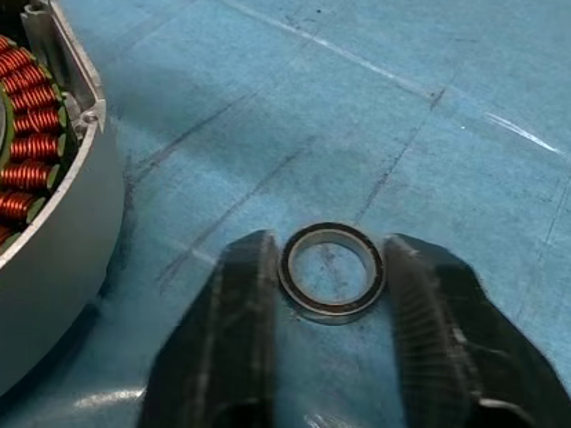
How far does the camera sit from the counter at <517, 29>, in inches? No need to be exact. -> Around 6 in.
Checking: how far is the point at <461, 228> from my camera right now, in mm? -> Around 115 mm.
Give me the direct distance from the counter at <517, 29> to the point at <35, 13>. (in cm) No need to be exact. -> Around 13 cm.
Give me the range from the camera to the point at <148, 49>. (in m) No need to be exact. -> Around 0.15 m.
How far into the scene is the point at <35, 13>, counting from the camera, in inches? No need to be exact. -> Around 4 in.
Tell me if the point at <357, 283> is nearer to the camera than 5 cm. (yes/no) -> No.
